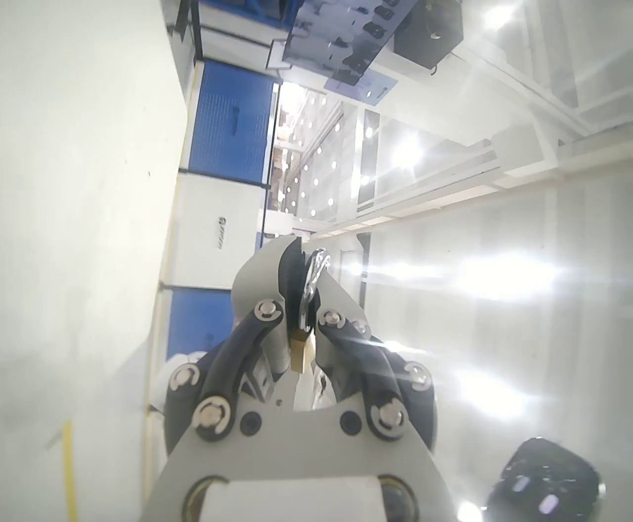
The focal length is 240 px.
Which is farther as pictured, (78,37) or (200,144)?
(200,144)

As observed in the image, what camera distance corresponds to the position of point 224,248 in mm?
2714

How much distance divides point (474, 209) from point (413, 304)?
175.4cm

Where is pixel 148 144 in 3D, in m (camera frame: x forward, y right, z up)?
(0.427, -0.297, 0.218)

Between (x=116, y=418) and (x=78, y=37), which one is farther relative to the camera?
(x=116, y=418)

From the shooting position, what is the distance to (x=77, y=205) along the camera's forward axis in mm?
255

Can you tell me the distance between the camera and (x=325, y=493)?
60 millimetres

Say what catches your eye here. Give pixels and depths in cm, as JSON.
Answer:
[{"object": "silver shackle", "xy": [313, 278], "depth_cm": 13.6}]

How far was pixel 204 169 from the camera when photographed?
2.61 meters

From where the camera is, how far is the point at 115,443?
1.64 meters

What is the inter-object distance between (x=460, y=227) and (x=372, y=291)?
228.3cm

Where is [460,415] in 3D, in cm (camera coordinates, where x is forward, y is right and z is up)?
(305.0, 207.1, -209.3)

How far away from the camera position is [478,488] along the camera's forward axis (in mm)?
2642

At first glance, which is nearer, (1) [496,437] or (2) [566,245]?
(2) [566,245]

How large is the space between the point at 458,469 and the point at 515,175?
3.84m

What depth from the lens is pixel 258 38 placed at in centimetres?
225.4

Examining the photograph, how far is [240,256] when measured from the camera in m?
2.75

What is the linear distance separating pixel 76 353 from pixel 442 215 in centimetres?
424.4
